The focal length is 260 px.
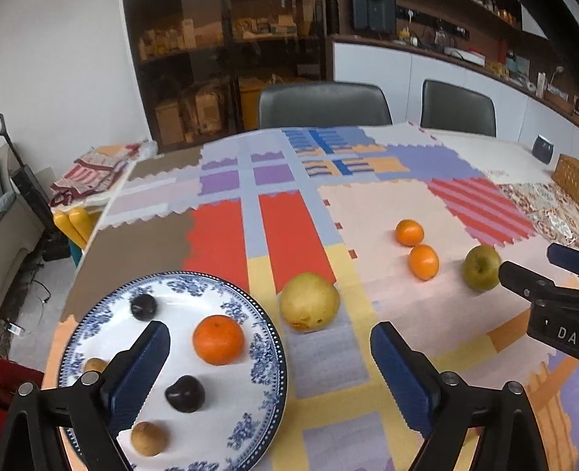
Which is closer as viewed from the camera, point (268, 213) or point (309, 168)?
point (268, 213)

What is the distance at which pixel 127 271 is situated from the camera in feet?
0.88

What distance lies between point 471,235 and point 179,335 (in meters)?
0.37

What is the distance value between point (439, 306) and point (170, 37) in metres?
1.33

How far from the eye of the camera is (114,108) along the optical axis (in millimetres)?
1119

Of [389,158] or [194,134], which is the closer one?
[389,158]

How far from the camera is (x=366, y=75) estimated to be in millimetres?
950

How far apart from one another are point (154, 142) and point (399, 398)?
1217mm

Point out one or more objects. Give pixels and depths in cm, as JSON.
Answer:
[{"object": "plate", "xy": [260, 406], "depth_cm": 15.5}]

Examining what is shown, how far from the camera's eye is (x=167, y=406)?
0.15m

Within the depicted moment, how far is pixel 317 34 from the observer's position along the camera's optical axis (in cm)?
89.8

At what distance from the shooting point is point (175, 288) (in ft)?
0.78

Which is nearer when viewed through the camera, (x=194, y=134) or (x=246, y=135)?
(x=246, y=135)

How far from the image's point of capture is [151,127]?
1.01 meters

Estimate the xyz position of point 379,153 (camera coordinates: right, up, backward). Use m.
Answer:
(0.179, 0.161, -0.480)

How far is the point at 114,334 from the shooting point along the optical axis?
0.20 meters

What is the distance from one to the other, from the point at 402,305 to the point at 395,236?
0.323 ft

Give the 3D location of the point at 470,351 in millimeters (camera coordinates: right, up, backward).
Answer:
(170, -103, -183)
